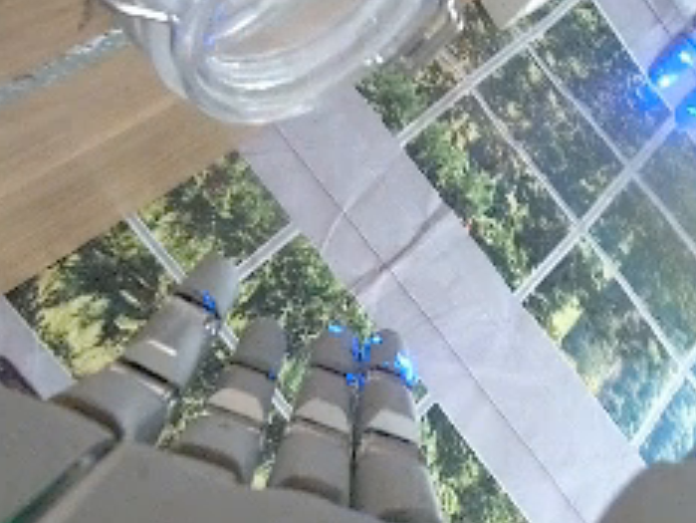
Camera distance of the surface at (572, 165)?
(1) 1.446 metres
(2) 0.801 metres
(2) 0.801 metres
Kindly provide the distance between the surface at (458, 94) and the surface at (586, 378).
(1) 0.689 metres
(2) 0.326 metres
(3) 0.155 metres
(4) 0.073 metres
(2) 0.326 metres
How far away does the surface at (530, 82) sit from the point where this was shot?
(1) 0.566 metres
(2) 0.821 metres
(2) 0.821 metres
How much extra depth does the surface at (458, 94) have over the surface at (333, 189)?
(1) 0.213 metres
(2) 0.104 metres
(2) 0.104 metres
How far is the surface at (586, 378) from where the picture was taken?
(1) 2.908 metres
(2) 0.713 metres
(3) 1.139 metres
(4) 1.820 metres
(2) 0.713 metres
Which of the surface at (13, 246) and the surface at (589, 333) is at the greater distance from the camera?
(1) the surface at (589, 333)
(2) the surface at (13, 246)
(1) the surface at (589, 333)
